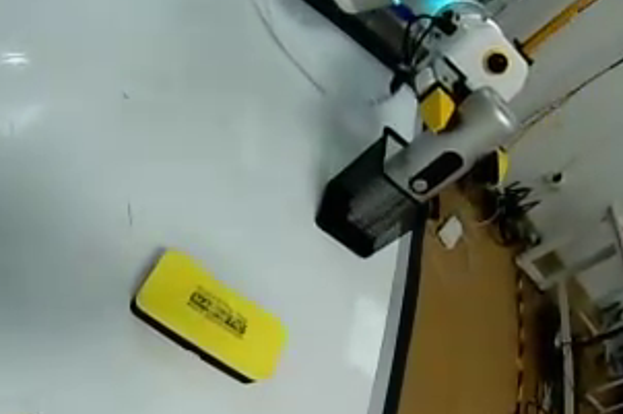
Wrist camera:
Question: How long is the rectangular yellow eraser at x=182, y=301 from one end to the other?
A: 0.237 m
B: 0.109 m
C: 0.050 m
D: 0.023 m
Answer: B

